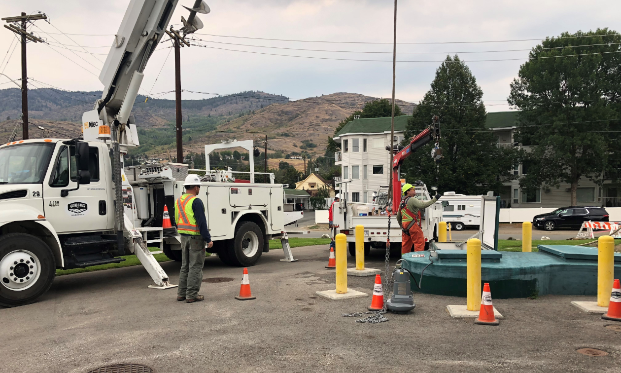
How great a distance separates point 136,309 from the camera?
302 inches

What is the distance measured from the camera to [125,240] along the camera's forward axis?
9.79 metres

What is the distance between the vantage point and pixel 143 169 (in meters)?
11.3

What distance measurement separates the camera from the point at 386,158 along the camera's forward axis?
53.1m

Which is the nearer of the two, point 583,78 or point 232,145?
point 232,145

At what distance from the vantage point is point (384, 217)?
12617mm

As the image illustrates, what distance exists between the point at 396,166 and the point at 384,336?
9.84 metres

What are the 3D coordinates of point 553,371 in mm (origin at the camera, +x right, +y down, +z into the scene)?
(2318, 1763, 4590)

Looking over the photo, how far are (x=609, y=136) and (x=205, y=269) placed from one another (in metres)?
39.4

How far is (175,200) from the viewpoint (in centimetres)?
1073

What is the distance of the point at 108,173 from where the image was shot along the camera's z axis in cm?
970

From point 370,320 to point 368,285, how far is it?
282cm

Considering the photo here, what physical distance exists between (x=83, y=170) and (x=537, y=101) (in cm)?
4102

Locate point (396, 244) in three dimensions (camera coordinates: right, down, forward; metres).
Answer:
(2.40, 1.62, 13.42)

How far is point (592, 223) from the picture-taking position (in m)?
24.2

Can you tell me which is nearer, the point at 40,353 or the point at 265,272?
the point at 40,353

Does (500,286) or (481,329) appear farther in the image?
(500,286)

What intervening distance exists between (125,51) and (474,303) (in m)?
8.55

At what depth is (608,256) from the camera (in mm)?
7250

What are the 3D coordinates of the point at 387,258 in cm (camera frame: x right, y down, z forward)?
(126, 118, 789)

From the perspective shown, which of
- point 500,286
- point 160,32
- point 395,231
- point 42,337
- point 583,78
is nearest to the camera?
point 42,337

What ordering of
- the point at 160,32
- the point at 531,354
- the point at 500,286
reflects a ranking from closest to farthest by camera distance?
the point at 531,354 → the point at 500,286 → the point at 160,32

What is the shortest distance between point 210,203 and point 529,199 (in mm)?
43251
